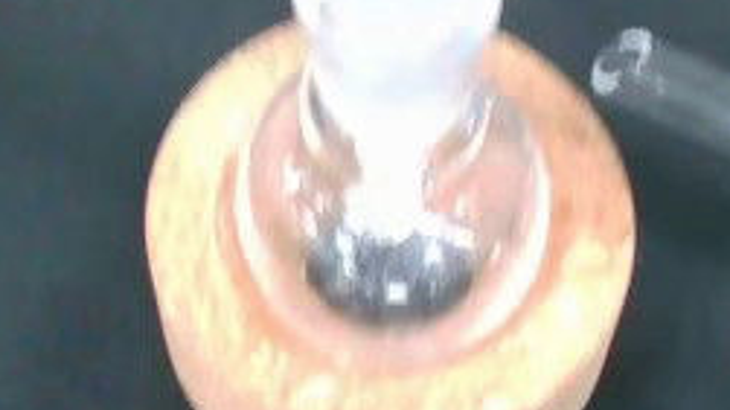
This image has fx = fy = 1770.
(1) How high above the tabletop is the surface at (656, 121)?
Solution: ~0.000 m
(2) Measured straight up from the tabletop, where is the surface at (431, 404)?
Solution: ~0.027 m
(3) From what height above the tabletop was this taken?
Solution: ~0.284 m
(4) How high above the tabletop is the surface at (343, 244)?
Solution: ~0.036 m
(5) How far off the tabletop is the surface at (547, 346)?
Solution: ~0.028 m
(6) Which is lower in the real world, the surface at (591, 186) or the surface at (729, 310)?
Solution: The surface at (729, 310)
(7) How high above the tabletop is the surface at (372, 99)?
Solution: ~0.074 m
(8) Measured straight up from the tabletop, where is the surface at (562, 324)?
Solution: ~0.028 m
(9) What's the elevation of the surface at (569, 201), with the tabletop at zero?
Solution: ~0.031 m
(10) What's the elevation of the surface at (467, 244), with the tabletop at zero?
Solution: ~0.037 m
